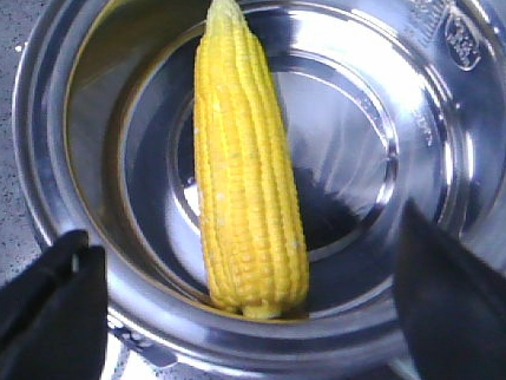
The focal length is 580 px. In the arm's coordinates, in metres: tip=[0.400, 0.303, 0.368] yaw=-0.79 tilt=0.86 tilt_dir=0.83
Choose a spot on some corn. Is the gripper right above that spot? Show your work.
Corn: at (251, 224)
Going straight down, the gripper lands at: (267, 339)
Gap right in the picture ≈ -0.006 m
Gap up in the picture ≈ 0.052 m
Picture right, in the arm's axes = (cos(yaw), sin(yaw)) = (cos(-0.79), sin(-0.79)) = (0.704, -0.710)
Picture up, in the arm's axes = (-sin(yaw), cos(yaw)) = (0.710, 0.704)
Move = gap right · picture right + gap up · picture up = -0.006 · (0.704, -0.710) + 0.052 · (0.710, 0.704) = (0.033, 0.041) m
Target = tip + move = (0.400, 0.303) + (0.033, 0.041) = (0.433, 0.344) m
Distance to move = √(0.033² + 0.041²) = 0.053 m
Lined up (within 0.02 m)? 0.053 ≥ 0.02, so no
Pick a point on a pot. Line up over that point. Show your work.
Pot: at (411, 57)
Going straight down, the gripper lands at: (267, 339)
Gap right in the picture ≈ 0.084 m
Gap up in the picture ≈ 0.150 m
Picture right, in the arm's axes = (cos(yaw), sin(yaw)) = (cos(-0.79), sin(-0.79)) = (0.704, -0.710)
Picture up, in the arm's axes = (-sin(yaw), cos(yaw)) = (0.710, 0.704)
Move = gap right · picture right + gap up · picture up = 0.084 · (0.704, -0.710) + 0.150 · (0.710, 0.704) = (0.166, 0.046) m
Target = tip + move = (0.400, 0.303) + (0.166, 0.046) = (0.566, 0.349) m
Distance to move = √(0.166² + 0.046²) = 0.172 m
Lined up before the move (within 0.02 m)? 0.172 ≥ 0.02, so no
